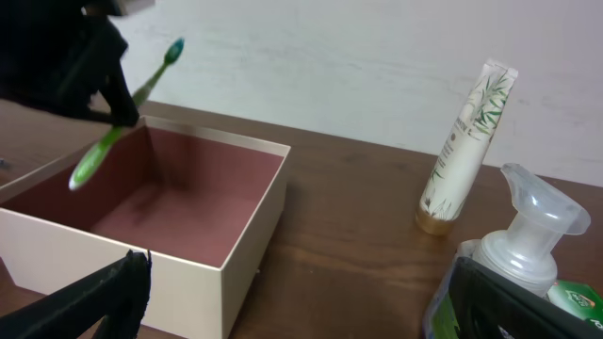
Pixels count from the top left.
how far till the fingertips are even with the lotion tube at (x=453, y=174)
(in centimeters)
23.2 centimeters
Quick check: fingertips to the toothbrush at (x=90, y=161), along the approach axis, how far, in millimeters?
167 millimeters
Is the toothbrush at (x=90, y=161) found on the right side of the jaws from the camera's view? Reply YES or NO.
NO
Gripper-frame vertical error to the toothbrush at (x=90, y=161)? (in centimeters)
3.2 centimeters down
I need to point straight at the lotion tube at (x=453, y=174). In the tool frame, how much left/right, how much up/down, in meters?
0.169 meters right, then 0.075 meters down
